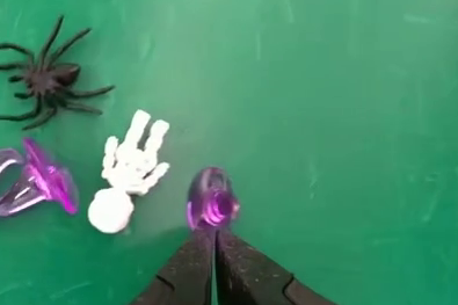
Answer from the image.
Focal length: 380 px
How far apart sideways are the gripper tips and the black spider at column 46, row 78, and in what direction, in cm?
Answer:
4.8cm to the left
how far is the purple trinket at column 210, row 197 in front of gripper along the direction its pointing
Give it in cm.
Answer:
0.9cm
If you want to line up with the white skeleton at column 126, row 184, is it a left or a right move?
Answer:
left
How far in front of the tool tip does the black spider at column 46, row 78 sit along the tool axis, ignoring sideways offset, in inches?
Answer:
0.6in
